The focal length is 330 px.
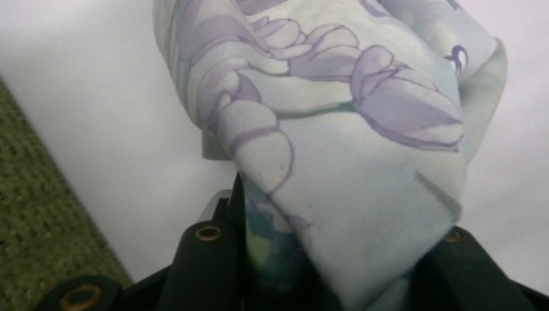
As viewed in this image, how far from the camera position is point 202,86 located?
73 mm

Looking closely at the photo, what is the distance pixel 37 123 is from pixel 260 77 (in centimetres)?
24.6

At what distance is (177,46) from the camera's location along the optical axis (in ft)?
0.27

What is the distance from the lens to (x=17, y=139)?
21.8 centimetres

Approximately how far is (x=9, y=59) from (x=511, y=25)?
0.39 meters

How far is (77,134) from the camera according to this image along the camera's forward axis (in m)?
0.25

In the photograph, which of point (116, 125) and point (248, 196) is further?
point (116, 125)

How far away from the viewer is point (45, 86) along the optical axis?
0.25 metres

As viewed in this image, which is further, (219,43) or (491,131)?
(491,131)

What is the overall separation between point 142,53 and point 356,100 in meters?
0.23

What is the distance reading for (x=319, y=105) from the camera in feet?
0.22

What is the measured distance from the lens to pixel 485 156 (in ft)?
0.88

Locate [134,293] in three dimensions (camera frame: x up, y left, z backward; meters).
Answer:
(-0.028, 0.028, -0.066)

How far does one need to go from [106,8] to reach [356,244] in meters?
0.27

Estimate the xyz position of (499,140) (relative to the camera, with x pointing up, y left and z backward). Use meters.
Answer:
(0.012, -0.182, -0.269)

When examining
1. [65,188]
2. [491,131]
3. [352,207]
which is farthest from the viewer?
[491,131]

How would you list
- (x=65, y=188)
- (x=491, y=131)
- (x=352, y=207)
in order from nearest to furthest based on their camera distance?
1. (x=352, y=207)
2. (x=65, y=188)
3. (x=491, y=131)

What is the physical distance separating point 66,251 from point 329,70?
206mm

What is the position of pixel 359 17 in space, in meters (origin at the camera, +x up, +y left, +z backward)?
(0.033, -0.020, -0.080)

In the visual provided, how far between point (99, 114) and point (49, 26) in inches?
2.85

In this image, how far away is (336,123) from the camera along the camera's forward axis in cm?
6.6

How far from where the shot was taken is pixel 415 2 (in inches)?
3.70

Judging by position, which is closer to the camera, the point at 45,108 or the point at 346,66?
the point at 346,66
